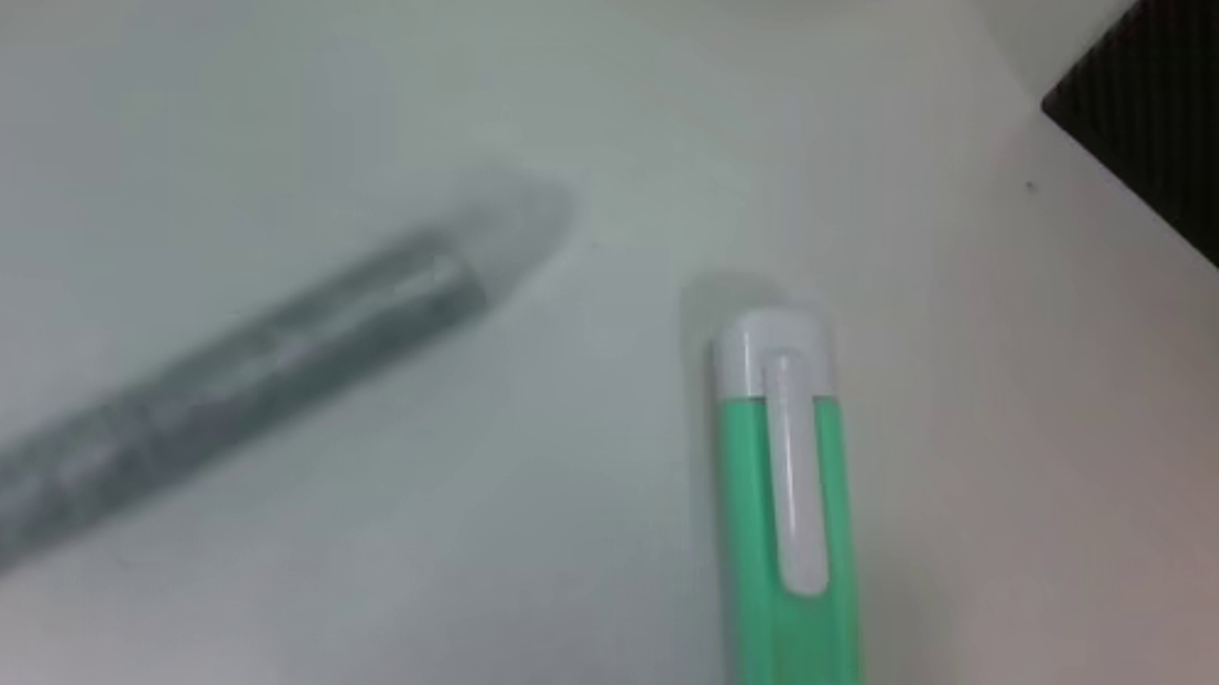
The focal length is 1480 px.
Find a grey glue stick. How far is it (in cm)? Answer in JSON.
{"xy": [141, 455], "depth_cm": 20.4}
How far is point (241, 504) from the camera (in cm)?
20.2
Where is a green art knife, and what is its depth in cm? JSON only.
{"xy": [791, 605], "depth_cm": 18.9}
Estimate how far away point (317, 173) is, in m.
0.215
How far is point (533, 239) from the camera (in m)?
0.212
